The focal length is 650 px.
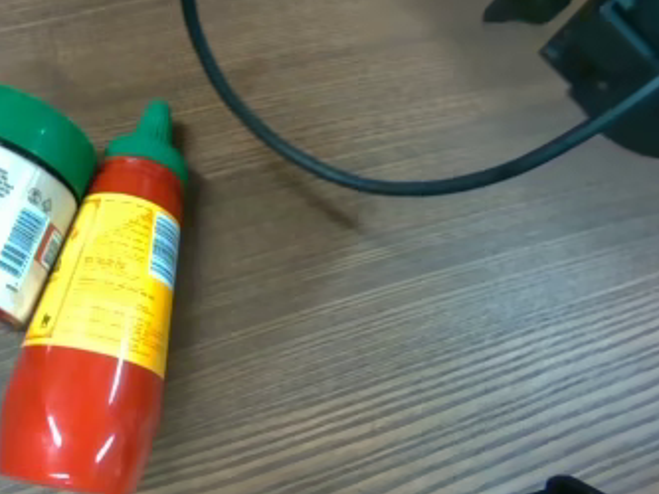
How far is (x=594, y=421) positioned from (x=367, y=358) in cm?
13.3

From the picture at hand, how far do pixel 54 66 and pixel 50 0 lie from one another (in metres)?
0.039

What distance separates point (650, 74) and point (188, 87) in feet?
0.694

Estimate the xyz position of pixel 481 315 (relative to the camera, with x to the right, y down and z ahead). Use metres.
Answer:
(0.080, 0.037, 0.358)

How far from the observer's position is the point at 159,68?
0.335 metres

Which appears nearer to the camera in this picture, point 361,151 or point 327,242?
point 327,242

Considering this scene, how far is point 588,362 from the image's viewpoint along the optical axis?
372 millimetres

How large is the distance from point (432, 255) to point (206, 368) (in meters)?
0.138

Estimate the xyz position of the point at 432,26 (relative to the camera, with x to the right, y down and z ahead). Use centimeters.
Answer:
(5.9, -13.1, 40.4)

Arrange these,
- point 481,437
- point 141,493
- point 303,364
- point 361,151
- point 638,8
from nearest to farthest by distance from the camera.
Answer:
point 638,8 → point 141,493 → point 303,364 → point 481,437 → point 361,151

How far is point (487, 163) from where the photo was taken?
38.8 cm

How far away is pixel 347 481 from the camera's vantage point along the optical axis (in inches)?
12.04

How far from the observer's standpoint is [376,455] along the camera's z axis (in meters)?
0.315

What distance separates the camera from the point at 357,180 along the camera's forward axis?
33.6cm

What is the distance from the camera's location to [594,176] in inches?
16.22

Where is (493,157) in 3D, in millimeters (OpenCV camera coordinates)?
(92, -51, 391)

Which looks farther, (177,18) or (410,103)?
(410,103)

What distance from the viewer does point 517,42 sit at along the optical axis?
42.3 centimetres

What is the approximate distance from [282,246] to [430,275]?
0.271ft

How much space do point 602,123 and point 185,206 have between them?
18.5cm

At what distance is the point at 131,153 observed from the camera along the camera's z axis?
275mm

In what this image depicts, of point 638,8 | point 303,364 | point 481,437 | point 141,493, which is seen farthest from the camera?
point 481,437
